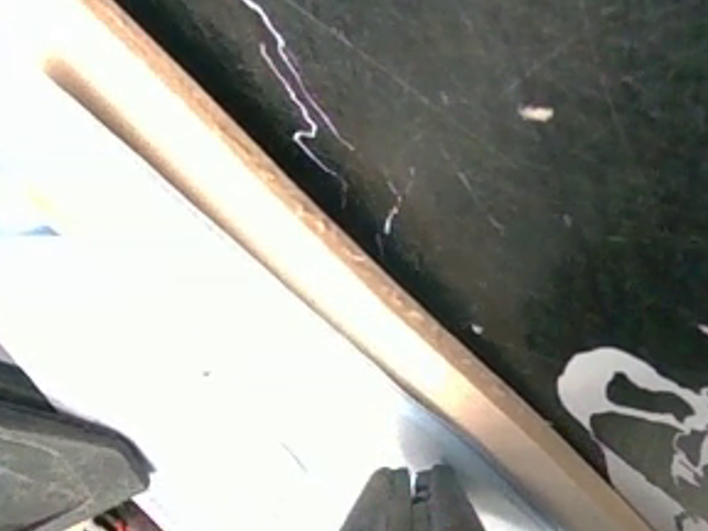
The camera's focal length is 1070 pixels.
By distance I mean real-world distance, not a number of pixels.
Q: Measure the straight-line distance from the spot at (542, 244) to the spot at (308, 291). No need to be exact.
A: 42 mm
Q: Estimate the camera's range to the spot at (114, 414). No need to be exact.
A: 216 mm
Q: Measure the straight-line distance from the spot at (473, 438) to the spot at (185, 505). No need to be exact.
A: 127 mm
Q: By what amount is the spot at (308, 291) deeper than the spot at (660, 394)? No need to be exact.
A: 31 mm
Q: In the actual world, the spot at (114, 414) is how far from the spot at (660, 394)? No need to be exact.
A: 139 mm
